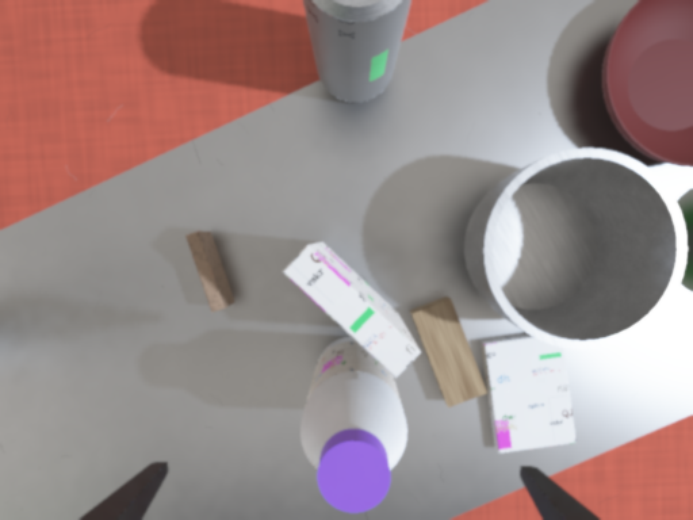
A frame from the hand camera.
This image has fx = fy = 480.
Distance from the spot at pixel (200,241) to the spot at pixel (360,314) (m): 0.139
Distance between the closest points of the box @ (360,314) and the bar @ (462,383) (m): 0.008
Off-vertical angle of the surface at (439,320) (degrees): 90
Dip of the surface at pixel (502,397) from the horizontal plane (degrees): 0
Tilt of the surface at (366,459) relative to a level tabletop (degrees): 0
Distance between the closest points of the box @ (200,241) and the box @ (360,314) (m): 0.058
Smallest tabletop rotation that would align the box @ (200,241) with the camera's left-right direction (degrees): 72
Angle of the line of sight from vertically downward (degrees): 3
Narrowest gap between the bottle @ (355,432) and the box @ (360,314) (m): 0.011
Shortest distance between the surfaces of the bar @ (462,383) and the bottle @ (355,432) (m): 0.027
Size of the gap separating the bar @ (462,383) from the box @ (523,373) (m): 0.003
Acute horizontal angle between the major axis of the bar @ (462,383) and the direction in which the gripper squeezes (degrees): 68
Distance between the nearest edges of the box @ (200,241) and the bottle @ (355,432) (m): 0.071
